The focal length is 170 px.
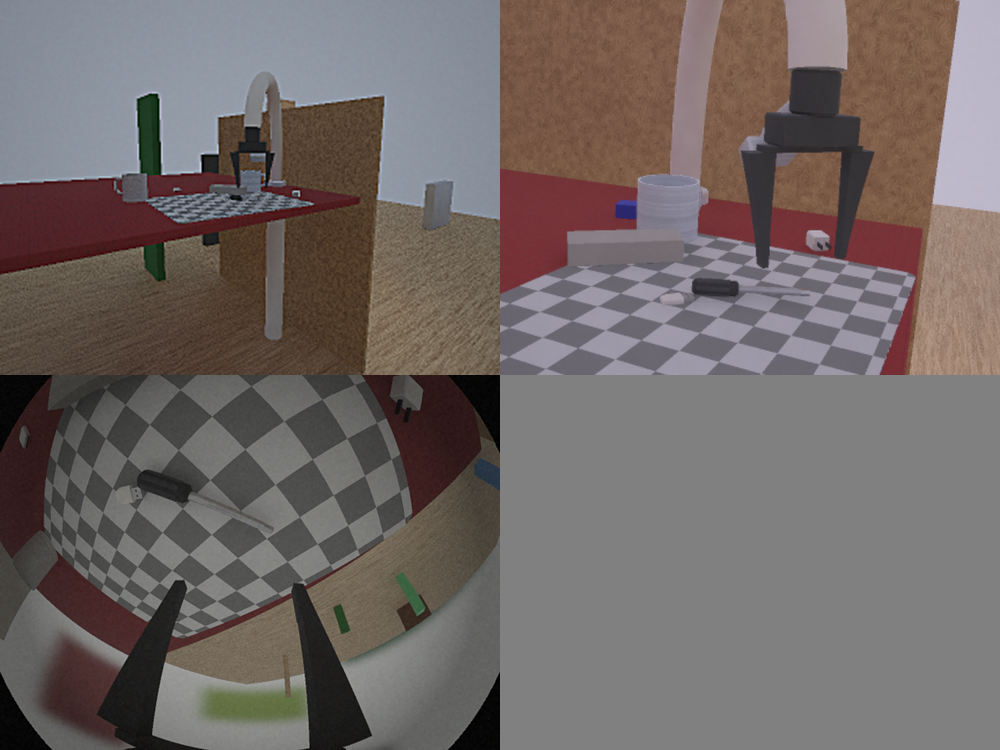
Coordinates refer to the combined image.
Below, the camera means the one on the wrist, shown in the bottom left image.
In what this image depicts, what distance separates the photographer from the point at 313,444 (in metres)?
0.105

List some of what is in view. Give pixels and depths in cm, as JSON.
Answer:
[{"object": "USB stick", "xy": [129, 493], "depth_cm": 12.3}, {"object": "screwdriver", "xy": [185, 493], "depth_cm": 11.9}]

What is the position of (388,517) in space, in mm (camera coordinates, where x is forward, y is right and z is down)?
(139, 154, -51)

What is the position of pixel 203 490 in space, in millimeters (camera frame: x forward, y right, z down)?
(133, -40, -62)

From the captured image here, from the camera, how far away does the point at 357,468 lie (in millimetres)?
113

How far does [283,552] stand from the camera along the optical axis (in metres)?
0.176

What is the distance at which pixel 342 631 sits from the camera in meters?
1.399

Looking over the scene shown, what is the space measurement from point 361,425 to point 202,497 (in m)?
0.151

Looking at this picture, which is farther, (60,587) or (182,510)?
(60,587)

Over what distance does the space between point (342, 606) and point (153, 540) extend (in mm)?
1851

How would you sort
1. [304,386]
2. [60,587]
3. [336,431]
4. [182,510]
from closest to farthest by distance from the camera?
[304,386], [336,431], [182,510], [60,587]

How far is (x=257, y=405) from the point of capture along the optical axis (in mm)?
87

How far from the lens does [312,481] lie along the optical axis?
0.125m

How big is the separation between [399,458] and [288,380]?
0.125 m

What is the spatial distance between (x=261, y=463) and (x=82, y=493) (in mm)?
209

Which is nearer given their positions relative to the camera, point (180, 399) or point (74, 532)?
point (180, 399)

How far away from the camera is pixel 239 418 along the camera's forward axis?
0.094m

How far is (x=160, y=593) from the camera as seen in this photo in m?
0.229
